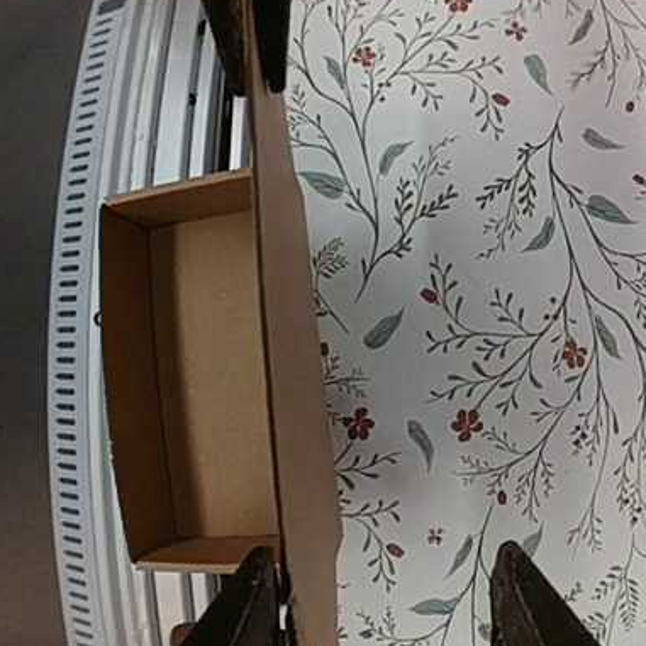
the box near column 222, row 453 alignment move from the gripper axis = left 8cm, down 11cm
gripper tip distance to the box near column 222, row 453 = 20cm
